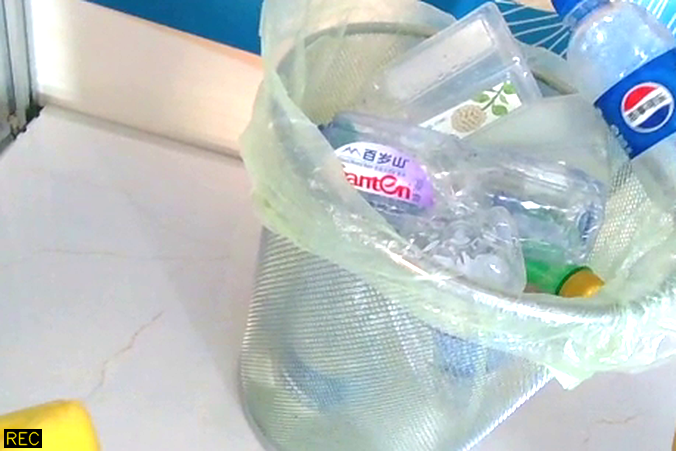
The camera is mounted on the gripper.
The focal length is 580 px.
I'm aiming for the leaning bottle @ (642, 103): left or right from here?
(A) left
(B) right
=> (B)
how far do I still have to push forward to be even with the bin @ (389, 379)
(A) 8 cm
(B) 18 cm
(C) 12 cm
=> (B)
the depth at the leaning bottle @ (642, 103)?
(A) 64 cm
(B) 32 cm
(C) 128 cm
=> (B)
